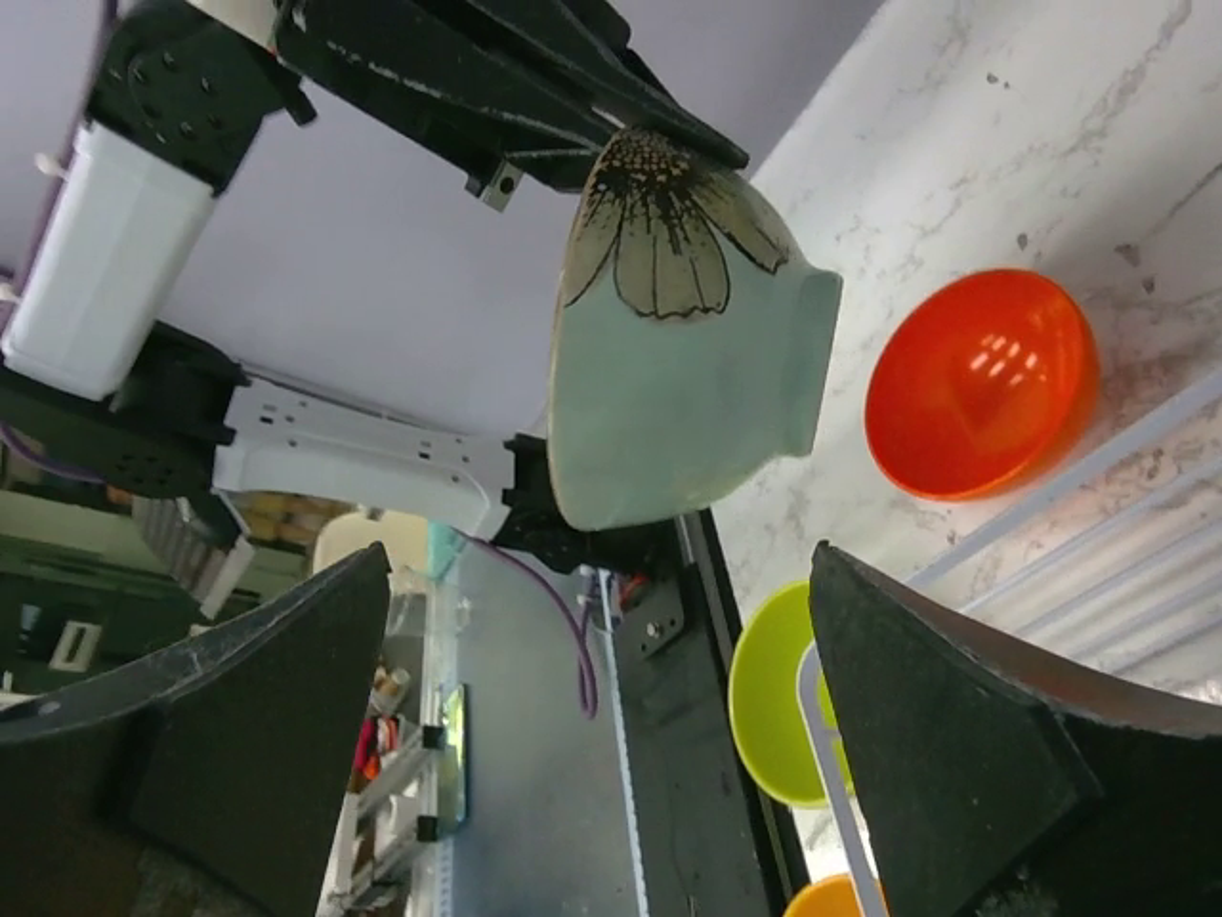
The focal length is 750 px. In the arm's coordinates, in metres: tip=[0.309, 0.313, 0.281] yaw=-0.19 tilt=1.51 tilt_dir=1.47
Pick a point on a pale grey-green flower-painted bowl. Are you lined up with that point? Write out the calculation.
Pale grey-green flower-painted bowl: at (694, 329)
Going straight down, the gripper lands at: (1207, 741)
Offset right in the picture ≈ 0.016 m (measured parallel to the ground, though from here the point appears left of the landing spot)
Offset up in the picture ≈ 0.062 m
Picture right, in the arm's axes = (cos(yaw), sin(yaw)) = (cos(-0.19), sin(-0.19)) = (0.982, -0.189)
Picture up, in the arm's axes = (-sin(yaw), cos(yaw)) = (0.189, 0.982)
Move = offset right × picture right + offset up × picture up = 0.016 × (0.982, -0.189) + 0.062 × (0.189, 0.982) = (0.027, 0.058) m
New position = tip + move = (0.309, 0.313) + (0.027, 0.058) = (0.336, 0.371) m
Length of the move = √(0.027² + 0.058²) = 0.064 m
Lined up (within 0.02 m)? 0.064 ≥ 0.02, so no
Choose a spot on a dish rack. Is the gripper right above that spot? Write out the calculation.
Dish rack: at (1079, 610)
Going straight down, the gripper lands at: (1207, 741)
Offset right in the picture ≈ -0.025 m
Offset up in the picture ≈ 0.060 m
Picture right, in the arm's axes = (cos(yaw), sin(yaw)) = (cos(-0.19), sin(-0.19)) = (0.982, -0.189)
Picture up, in the arm's axes = (-sin(yaw), cos(yaw)) = (0.189, 0.982)
Move = offset right × picture right + offset up × picture up = -0.025 × (0.982, -0.189) + 0.060 × (0.189, 0.982) = (-0.013, 0.064) m
New position = tip + move = (0.309, 0.313) + (-0.013, 0.064) = (0.296, 0.377) m
Length of the move = √((-0.013)² + 0.064²) = 0.065 m
Lined up (within 0.02 m)? 0.065 ≥ 0.02, so no
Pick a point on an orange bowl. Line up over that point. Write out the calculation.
Orange bowl: at (982, 396)
Going straight down, the gripper lands at: (1207, 741)
Offset right in the picture ≈ -0.019 m
Offset up in the picture ≈ 0.164 m
Picture right, in the arm's axes = (cos(yaw), sin(yaw)) = (cos(-0.19), sin(-0.19)) = (0.982, -0.189)
Picture up, in the arm's axes = (-sin(yaw), cos(yaw)) = (0.189, 0.982)
Move = offset right × picture right + offset up × picture up = -0.019 × (0.982, -0.189) + 0.164 × (0.189, 0.982) = (0.012, 0.165) m
New position = tip + move = (0.309, 0.313) + (0.012, 0.165) = (0.321, 0.478) m
Length of the move = √(0.012² + 0.165²) = 0.165 m
Lined up before moving (within 0.02 m)? 0.165 ≥ 0.02, so no
